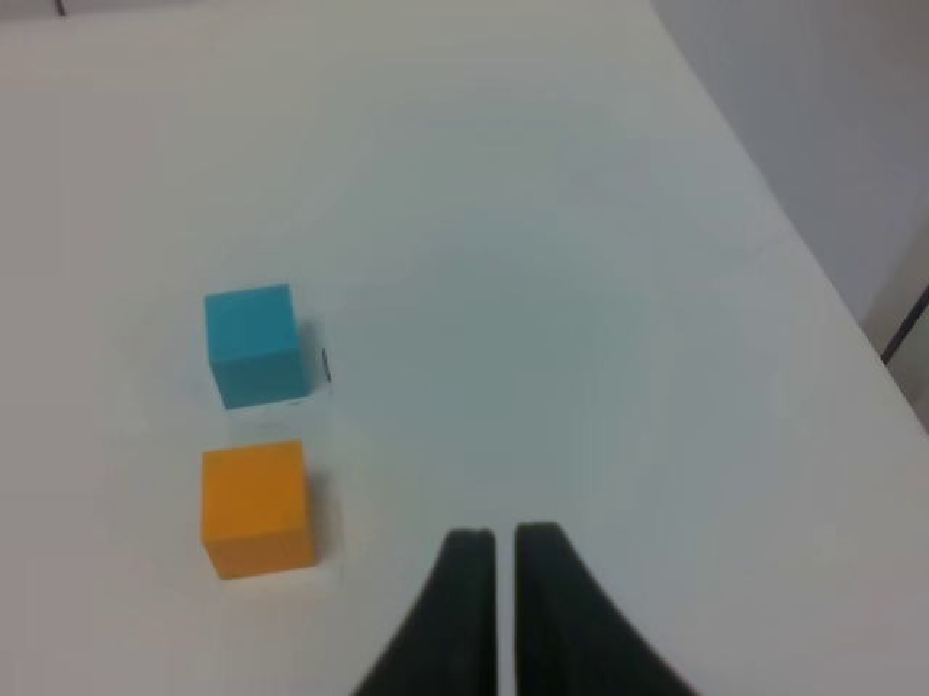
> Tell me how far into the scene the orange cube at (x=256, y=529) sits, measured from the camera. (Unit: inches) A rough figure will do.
Maybe 14 inches.
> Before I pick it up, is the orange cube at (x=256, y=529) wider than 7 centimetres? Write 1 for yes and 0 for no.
0
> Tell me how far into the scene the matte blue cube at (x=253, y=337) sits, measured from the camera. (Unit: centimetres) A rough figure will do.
Close to 40 centimetres.
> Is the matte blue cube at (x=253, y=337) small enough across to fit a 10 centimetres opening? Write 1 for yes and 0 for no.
1
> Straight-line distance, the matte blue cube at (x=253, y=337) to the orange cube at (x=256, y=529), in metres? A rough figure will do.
That's roughly 0.10 metres.
